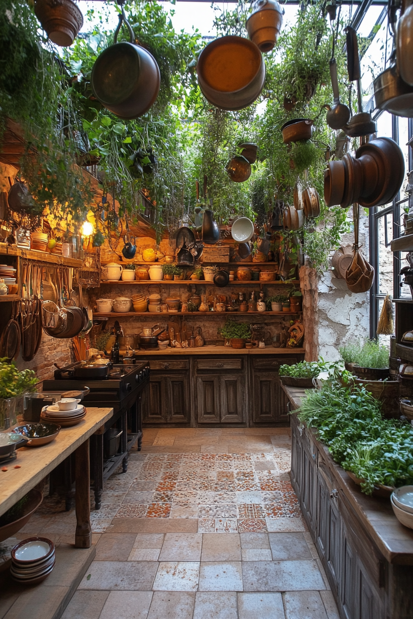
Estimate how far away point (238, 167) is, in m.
3.279
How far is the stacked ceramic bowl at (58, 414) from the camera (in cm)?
260.0
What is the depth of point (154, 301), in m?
5.945
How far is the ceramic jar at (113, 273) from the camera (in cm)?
584.4
